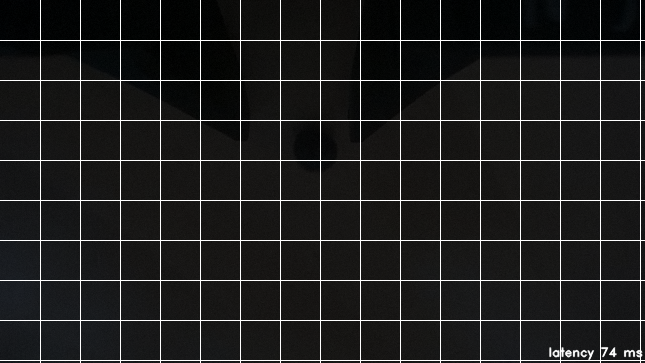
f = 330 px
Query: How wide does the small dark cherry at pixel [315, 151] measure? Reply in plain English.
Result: Just about 15 millimetres.
